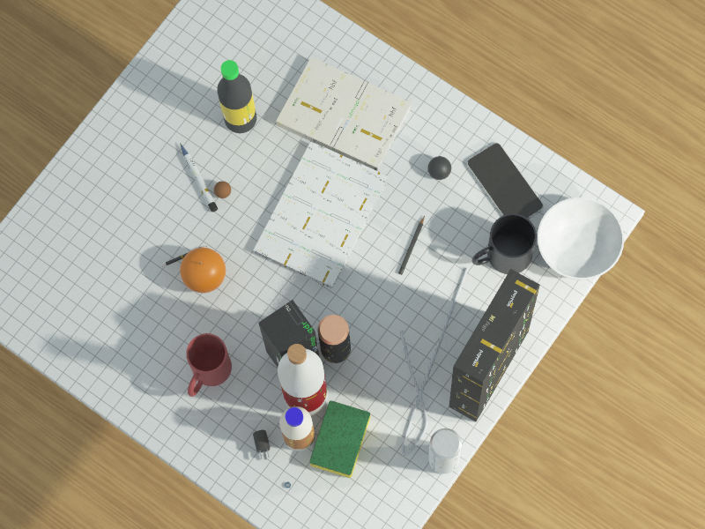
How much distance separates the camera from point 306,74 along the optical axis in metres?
3.420

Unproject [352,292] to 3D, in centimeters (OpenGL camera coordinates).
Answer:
(-0.1, -4.9, -331.7)

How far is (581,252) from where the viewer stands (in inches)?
130.86

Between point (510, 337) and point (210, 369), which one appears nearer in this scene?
point (510, 337)

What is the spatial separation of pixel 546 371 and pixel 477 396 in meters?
1.117

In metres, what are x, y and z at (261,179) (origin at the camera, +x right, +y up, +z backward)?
(-0.165, 0.154, -3.385)

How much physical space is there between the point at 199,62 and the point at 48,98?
1025 millimetres

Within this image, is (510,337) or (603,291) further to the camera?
(603,291)

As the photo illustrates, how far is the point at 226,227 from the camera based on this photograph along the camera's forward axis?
3.359 metres

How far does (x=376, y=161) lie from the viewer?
3366 millimetres

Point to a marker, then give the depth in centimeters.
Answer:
[199,180], 337.3 centimeters

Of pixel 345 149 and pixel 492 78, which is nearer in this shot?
pixel 345 149

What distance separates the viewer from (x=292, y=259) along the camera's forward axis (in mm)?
3321

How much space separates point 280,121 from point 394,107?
208 mm

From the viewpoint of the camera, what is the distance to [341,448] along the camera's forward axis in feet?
10.503

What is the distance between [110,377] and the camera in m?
3.282

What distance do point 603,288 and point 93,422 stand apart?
3.874ft

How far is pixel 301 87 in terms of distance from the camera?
3.412m
